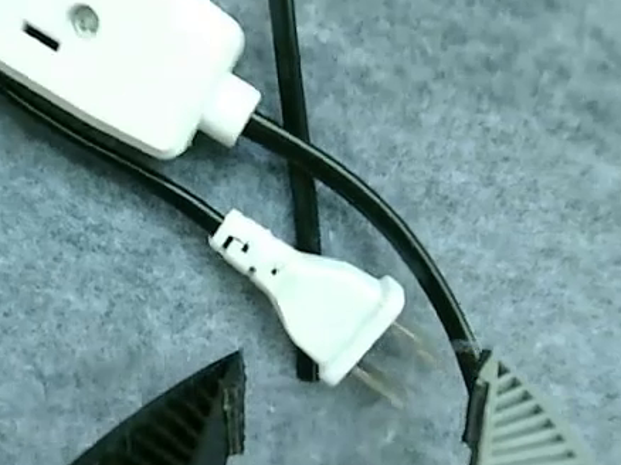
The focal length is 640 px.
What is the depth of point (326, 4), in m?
0.12
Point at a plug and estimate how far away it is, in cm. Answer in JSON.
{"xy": [322, 312], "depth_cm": 13.0}
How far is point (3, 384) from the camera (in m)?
0.15
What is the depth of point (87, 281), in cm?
14.1
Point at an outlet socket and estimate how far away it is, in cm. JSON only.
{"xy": [87, 43], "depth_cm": 10.9}
